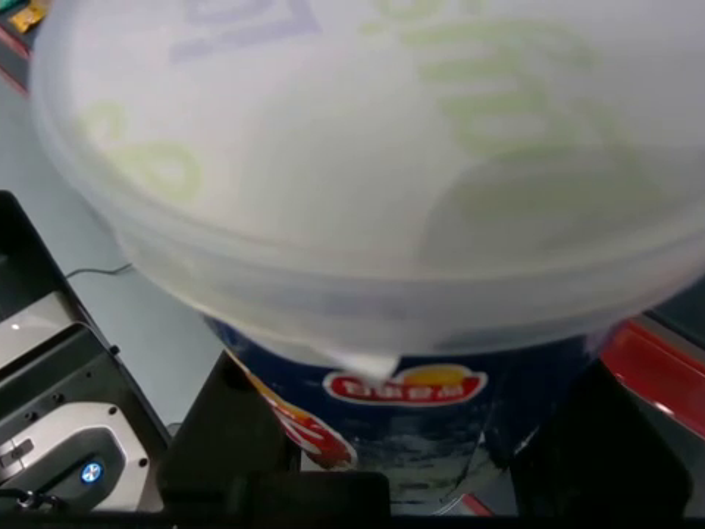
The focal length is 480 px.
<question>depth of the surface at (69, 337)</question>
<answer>48.5 cm</answer>
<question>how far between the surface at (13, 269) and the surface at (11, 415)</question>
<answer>16.0 cm</answer>
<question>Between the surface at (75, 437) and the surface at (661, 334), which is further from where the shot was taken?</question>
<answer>the surface at (75, 437)</answer>
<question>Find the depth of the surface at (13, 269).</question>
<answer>52.5 cm</answer>
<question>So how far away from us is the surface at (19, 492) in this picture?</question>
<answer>40.0 cm</answer>
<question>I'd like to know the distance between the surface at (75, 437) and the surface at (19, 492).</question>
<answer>5.5 cm</answer>
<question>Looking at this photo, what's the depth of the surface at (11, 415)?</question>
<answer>45.4 cm</answer>
